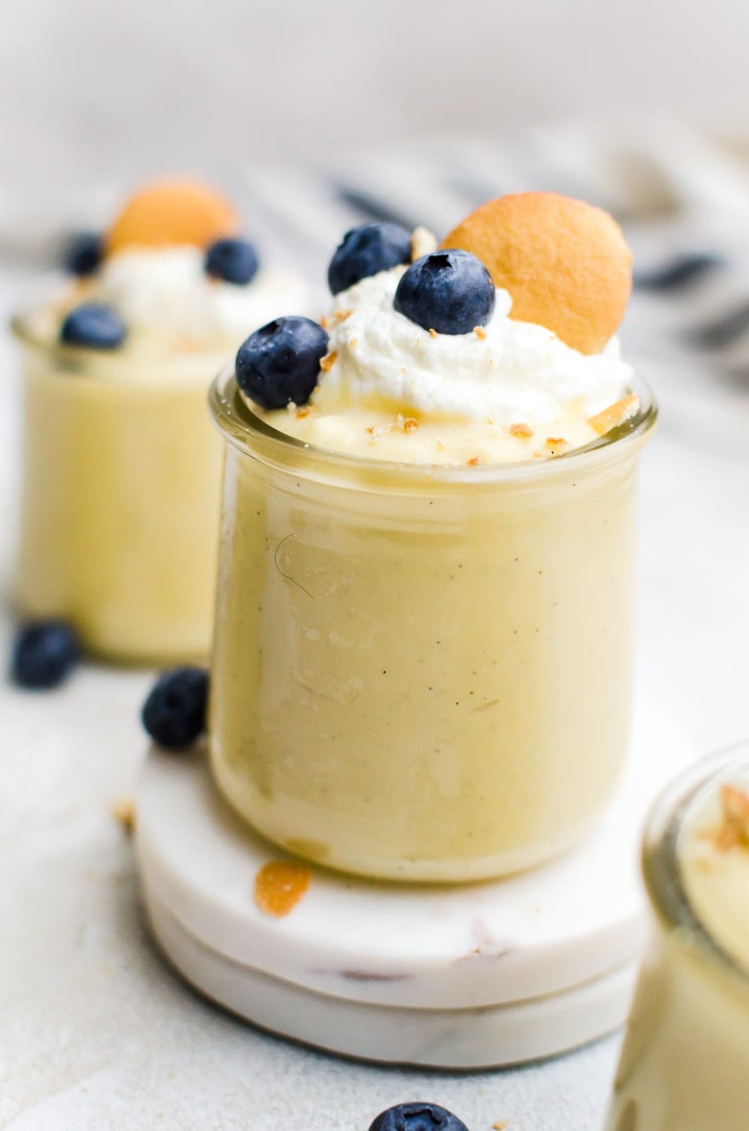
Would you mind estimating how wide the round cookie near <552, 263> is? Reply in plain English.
0.031 m, roughly.
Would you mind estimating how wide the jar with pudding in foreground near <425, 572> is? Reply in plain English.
0.069 m, roughly.
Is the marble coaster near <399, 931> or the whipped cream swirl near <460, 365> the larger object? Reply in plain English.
The marble coaster is physically larger.
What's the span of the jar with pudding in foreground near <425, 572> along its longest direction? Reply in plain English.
Best guess, 0.115 m.
